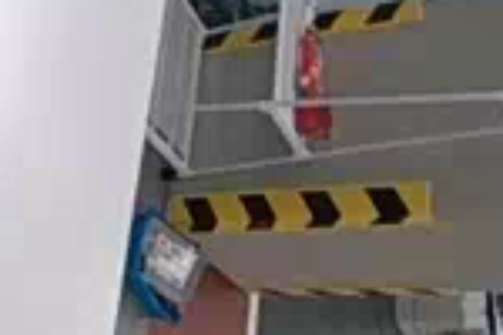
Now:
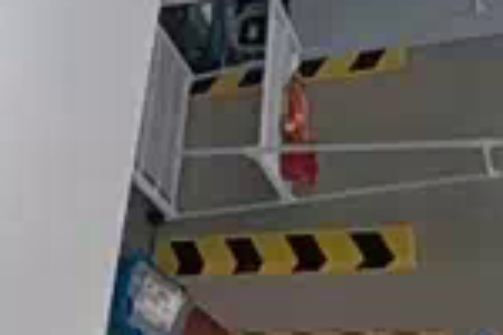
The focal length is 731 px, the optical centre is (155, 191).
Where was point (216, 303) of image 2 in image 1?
[229, 260]
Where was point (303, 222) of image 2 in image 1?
[317, 178]
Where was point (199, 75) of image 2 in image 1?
[212, 29]
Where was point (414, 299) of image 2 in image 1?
[429, 256]
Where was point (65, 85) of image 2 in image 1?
[77, 22]
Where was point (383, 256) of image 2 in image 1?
[399, 212]
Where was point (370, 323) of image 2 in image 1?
[382, 280]
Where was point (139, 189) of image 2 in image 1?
[152, 147]
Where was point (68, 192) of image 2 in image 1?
[82, 135]
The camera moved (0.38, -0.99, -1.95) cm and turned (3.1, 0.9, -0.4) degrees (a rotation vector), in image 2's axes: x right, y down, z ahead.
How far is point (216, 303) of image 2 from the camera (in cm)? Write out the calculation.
Same point in image 1: (229, 260)
Lens distortion: small
Corrected for the turn = (229, 260) rotated by (-3.1, -0.9, 0.4) degrees = (217, 300)
Parallax in y = 300 - 303 = -3 px, too small to triangulate
Estimated depth ~ 253.9 cm
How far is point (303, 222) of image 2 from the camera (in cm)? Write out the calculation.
Same point in image 1: (317, 178)
Lens distortion: small
Corrected for the turn = (317, 178) rotated by (-3.1, -0.9, 0.4) degrees = (305, 219)
Parallax in y = 219 - 222 = -3 px, too small to triangulate
Estimated depth ~ 212.8 cm
